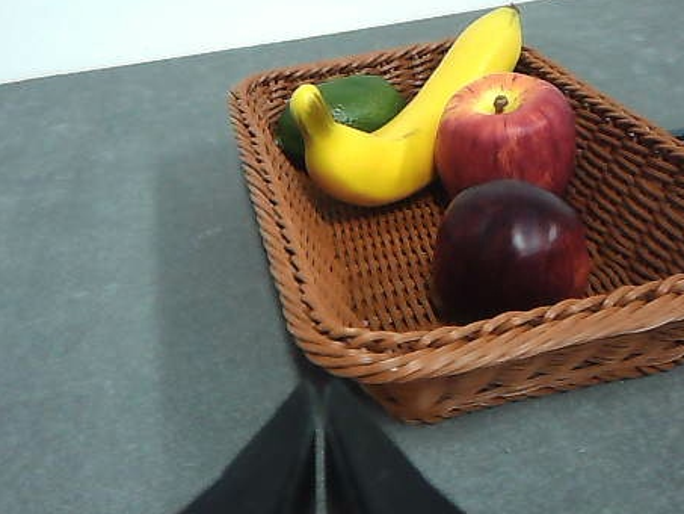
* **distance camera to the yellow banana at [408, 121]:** 38 centimetres
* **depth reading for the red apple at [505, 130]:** 32 centimetres
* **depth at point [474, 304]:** 28 centimetres
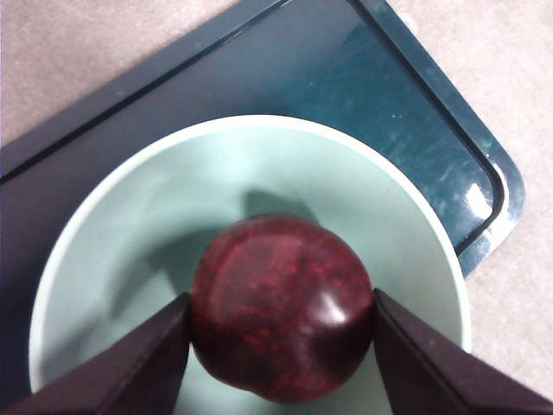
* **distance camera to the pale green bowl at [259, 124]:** 12 centimetres
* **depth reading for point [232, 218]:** 16 centimetres
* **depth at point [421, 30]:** 20 centimetres
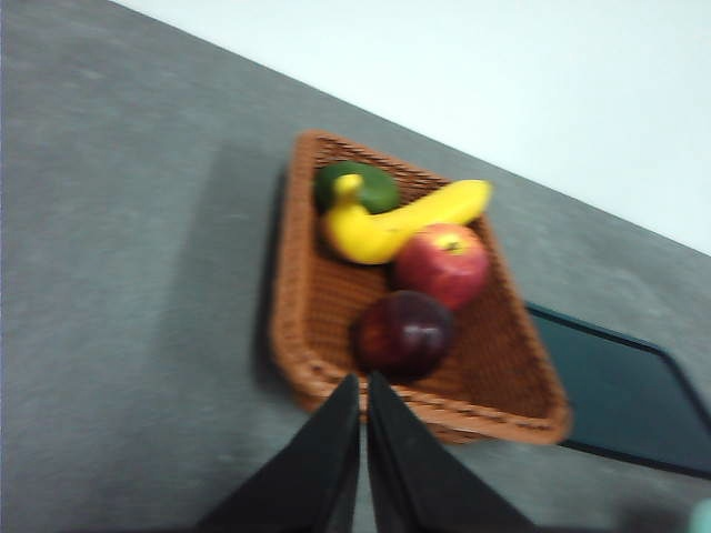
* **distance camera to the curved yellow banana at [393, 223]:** 42 centimetres
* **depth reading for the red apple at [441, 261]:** 37 centimetres
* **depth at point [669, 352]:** 58 centimetres
